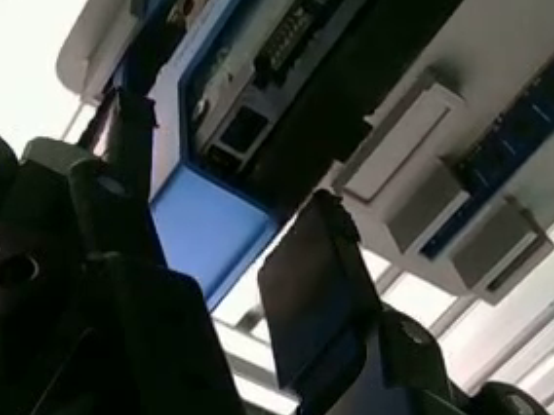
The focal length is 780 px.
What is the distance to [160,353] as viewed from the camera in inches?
3.26

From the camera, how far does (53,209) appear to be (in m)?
0.110

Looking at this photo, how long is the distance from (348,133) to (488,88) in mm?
182

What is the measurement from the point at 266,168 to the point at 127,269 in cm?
5.1

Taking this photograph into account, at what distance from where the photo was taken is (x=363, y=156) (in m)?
0.305

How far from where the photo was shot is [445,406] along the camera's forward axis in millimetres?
106

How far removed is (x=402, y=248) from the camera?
1.026 feet

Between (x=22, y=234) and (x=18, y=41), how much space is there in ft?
0.641

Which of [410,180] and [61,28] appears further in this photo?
[410,180]

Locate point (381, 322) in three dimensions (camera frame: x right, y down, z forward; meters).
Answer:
(0.016, 0.018, 0.126)

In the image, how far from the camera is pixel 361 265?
14.0cm

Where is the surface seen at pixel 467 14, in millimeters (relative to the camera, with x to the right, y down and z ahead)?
(66, -68, 287)

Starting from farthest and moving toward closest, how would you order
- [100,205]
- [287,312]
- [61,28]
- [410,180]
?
[410,180]
[61,28]
[287,312]
[100,205]

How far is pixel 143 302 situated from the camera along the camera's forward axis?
0.089 meters

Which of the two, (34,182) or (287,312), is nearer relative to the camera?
(34,182)

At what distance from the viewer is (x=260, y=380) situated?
380 mm

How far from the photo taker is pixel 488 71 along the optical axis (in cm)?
30.0

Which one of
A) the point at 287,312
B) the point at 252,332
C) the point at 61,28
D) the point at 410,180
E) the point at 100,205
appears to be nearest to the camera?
the point at 100,205

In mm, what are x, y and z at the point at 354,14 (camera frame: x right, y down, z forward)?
(12, -31, 128)

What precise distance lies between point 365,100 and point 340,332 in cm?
3.9

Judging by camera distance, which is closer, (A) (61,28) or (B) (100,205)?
(B) (100,205)

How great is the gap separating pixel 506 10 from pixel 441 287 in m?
0.123
